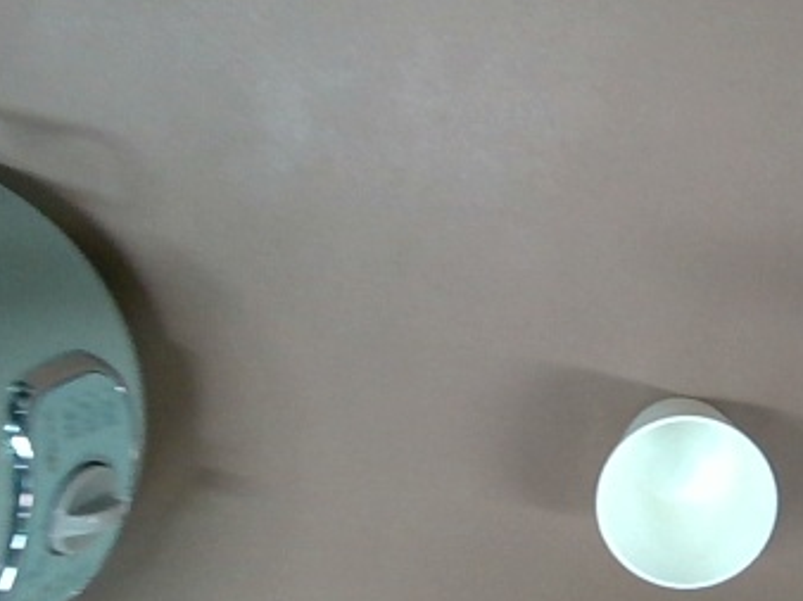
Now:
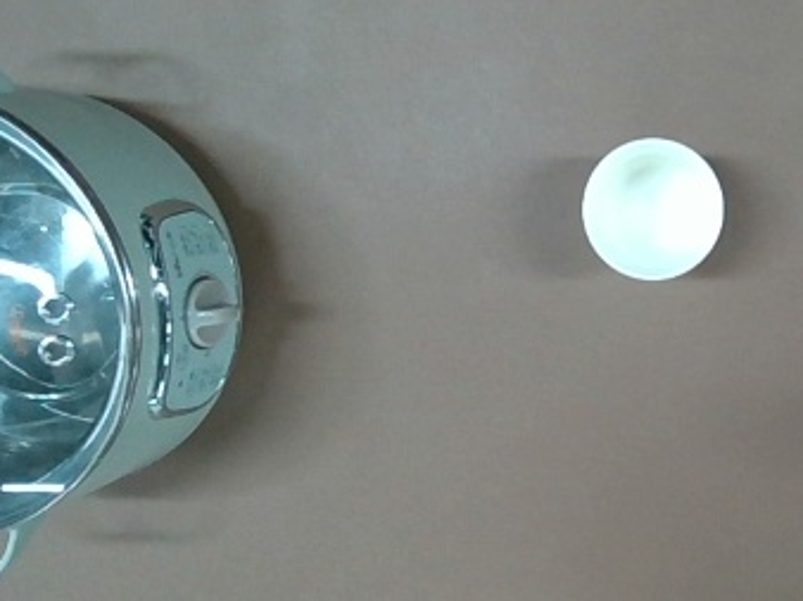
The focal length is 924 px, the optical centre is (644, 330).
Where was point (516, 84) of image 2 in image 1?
[542, 268]
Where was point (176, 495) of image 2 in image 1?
out of view
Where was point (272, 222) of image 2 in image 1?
[198, 365]
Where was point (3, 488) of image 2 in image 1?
out of view
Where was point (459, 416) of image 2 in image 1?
out of view
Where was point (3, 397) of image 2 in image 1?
out of view
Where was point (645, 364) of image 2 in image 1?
out of view
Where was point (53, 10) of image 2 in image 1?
out of view
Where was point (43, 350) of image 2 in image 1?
out of view
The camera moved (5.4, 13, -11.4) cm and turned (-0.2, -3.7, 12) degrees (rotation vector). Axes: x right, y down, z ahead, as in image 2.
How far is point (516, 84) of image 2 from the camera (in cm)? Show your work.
Match in image 1: (542, 268)
Lens distortion: small
Without the rotation = (542, 268) rotated by (0.2, 3.7, -12) degrees = (591, 281)
Shift in y = 281 - 84 = 197 px
Pixels from centre = 281 - 330 = -49 px
Depth = (focal length × move down - pixels from centre × move ahead) / shift = (924 × 13 - (-49) × (-11.4)) / 197 = (12012 - 558.6) / 197 = 11453.4 / 197 = 58.1 cm
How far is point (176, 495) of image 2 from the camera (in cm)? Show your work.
Match in image 1: out of view, so can't triangulate
Depth by eye ≈ 62.5 cm
